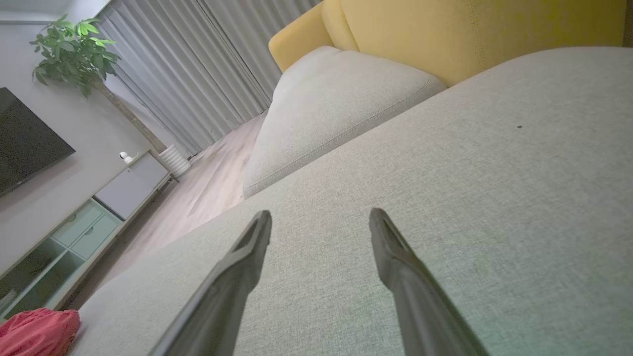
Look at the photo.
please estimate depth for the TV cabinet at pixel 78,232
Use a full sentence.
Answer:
In camera coordinates, the TV cabinet at pixel 78,232 has a depth of 1.78 metres.
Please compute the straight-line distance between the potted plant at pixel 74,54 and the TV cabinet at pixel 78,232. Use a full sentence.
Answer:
The Euclidean distance from the potted plant at pixel 74,54 to the TV cabinet at pixel 78,232 measures 1.90 metres.
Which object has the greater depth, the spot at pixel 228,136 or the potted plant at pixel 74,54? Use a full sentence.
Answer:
Of the spot at pixel 228,136 and the potted plant at pixel 74,54, the one sitting further away is the spot at pixel 228,136.
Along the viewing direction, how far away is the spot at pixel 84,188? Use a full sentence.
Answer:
Along the camera's viewing axis, the spot at pixel 84,188 is 2.23 metres out.
